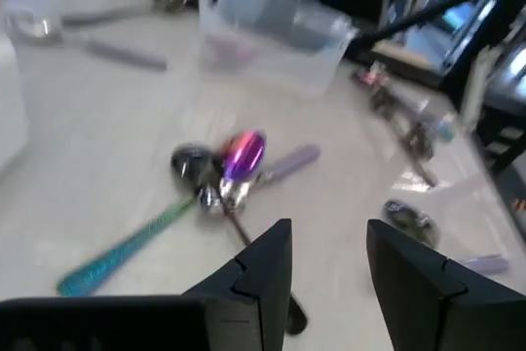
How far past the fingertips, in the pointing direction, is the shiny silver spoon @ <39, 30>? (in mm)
Approximately 281 mm.
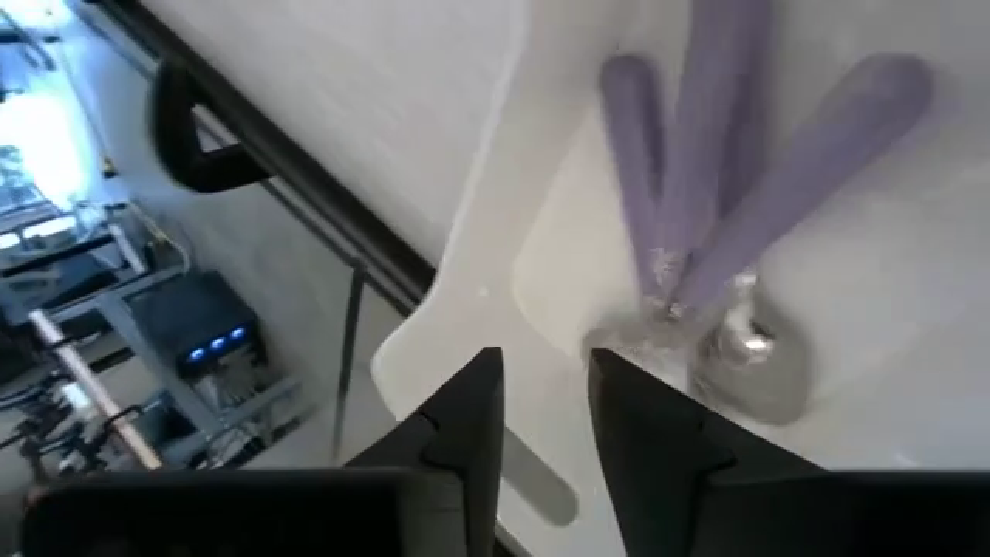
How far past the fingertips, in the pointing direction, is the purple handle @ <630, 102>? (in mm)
Approximately 73 mm.
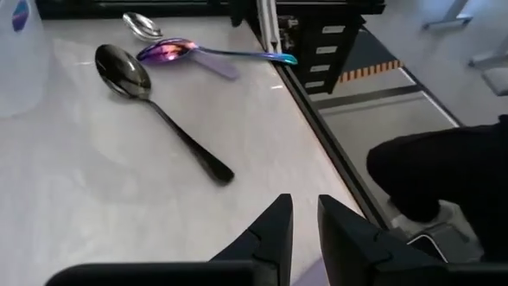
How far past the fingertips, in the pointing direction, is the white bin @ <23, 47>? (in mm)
Approximately 160 mm.
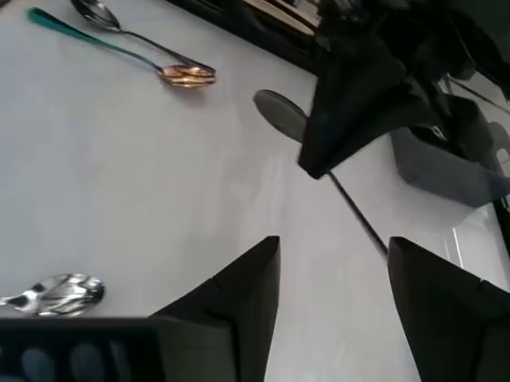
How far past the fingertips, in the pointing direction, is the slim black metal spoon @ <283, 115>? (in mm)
Approximately 383 mm.
